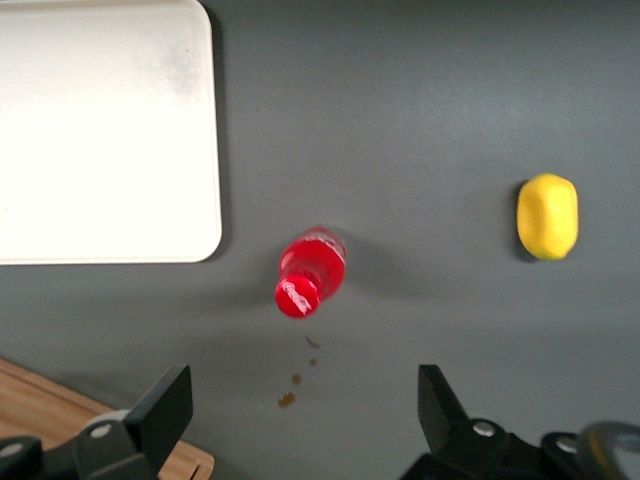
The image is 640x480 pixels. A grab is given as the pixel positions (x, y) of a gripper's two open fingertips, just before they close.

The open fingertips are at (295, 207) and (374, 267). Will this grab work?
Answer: No

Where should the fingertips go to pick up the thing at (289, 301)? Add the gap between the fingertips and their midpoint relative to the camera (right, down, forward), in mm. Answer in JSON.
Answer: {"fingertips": [[246, 276], [361, 283]], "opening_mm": 76, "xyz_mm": [-14, 26, 255]}

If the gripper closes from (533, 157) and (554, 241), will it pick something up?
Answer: No

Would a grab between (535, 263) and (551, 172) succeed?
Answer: Yes

